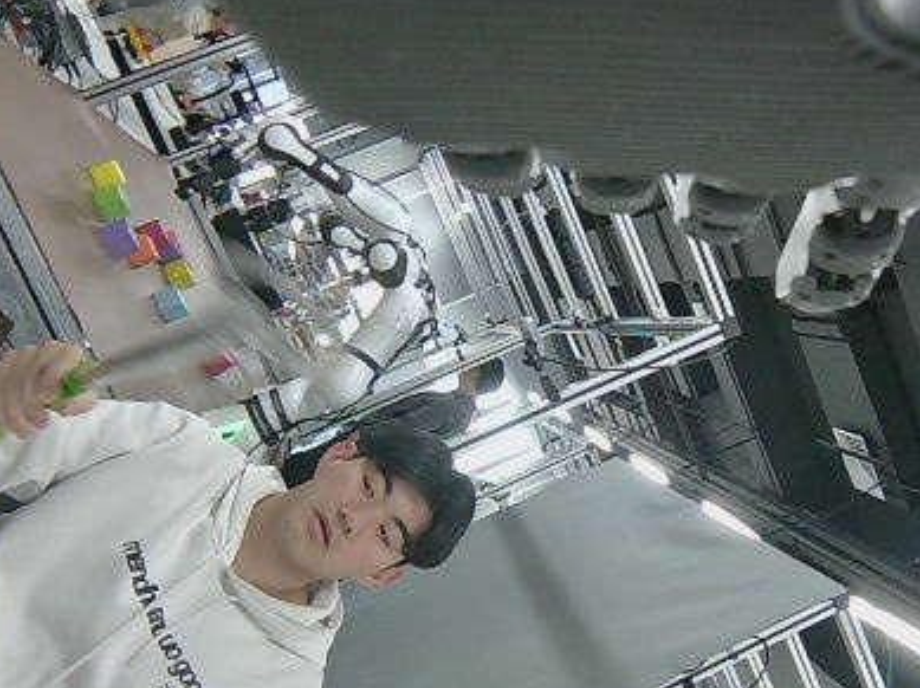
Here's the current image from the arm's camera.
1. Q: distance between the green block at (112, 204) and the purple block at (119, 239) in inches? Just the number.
5
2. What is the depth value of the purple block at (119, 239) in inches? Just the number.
98
